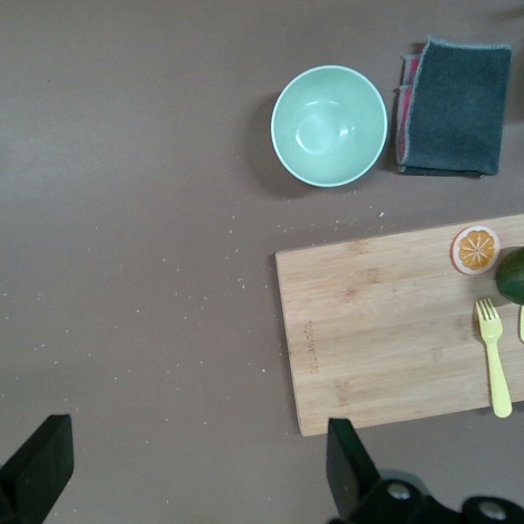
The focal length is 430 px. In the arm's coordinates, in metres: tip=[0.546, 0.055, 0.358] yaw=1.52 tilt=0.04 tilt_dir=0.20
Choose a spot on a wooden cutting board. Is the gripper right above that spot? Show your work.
Wooden cutting board: pixel (387, 349)
Where the gripper would land: (217, 275)
Offset right in the image: about 0.206 m
Offset up in the image: about -0.094 m
Image right, in the arm's axes = (cos(yaw), sin(yaw)) = (cos(1.52), sin(1.52)) = (0.051, 0.999)
Image up, in the arm's axes = (-sin(yaw), cos(yaw)) = (-0.999, 0.051)
Move = offset right * image right + offset up * image up = 0.206 * (0.051, 0.999) + (-0.094) * (-0.999, 0.051) = (0.104, 0.201) m
New position = tip + move = (0.546, 0.055) + (0.104, 0.201) = (0.650, 0.256) m
Length of the move = sqrt(0.104^2 + 0.201^2) = 0.226 m
Lined up (within 0.02 m)? 0.226 >= 0.02, so no
